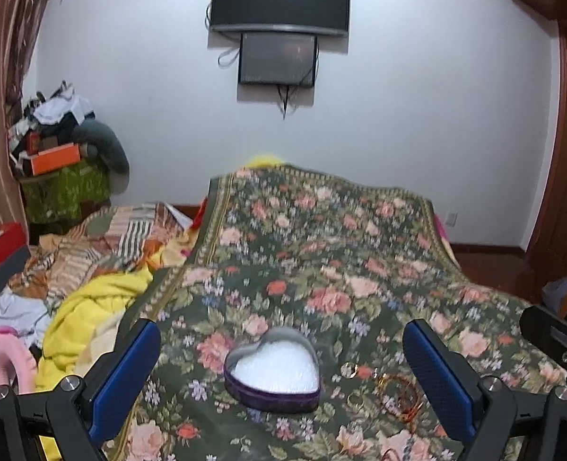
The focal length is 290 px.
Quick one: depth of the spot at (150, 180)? 164.6 cm.
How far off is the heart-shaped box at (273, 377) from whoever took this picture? Depth: 26.8 cm.
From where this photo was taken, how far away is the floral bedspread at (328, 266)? Close to 47.6 cm.
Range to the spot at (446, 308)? Looks like 39.0 cm.
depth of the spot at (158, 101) About 145.3 cm.
